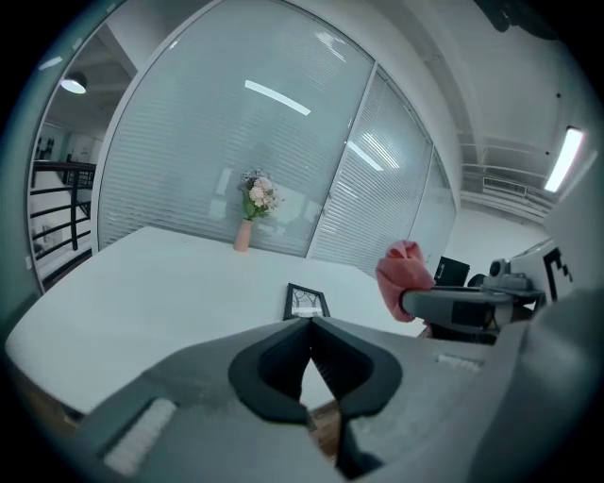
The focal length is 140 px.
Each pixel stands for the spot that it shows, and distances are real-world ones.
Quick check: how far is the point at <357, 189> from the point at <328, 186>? ~7.8 inches
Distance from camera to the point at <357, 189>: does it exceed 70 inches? No
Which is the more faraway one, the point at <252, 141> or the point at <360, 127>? My answer is the point at <360, 127>.
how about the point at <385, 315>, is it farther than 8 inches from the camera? Yes
